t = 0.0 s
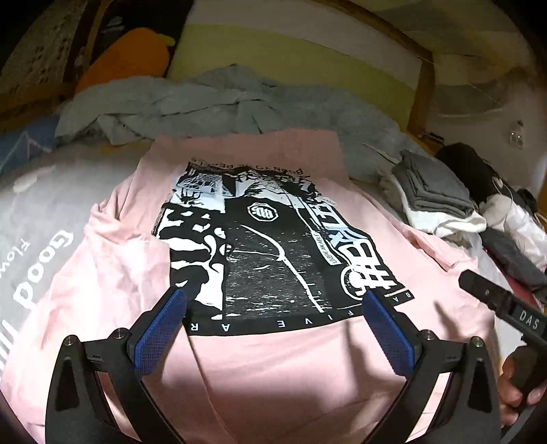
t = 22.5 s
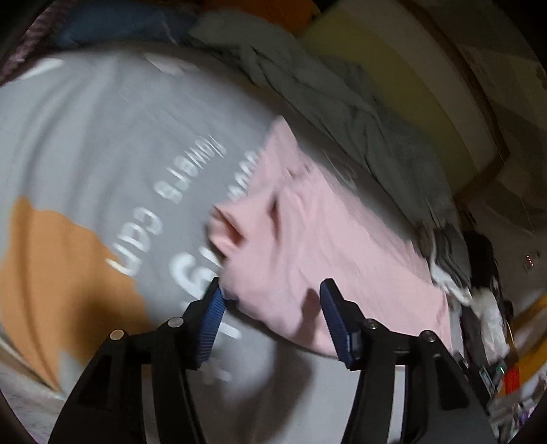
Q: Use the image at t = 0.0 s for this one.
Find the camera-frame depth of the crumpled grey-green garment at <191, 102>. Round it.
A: It's 0.50 meters away.
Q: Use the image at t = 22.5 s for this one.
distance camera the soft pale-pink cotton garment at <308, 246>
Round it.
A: Estimated at 0.16 meters.
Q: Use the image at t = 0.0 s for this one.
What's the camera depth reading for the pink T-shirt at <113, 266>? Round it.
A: Looks like 0.11 meters.
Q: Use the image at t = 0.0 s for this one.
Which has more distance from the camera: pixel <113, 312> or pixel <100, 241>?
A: The farther one is pixel <100, 241>.
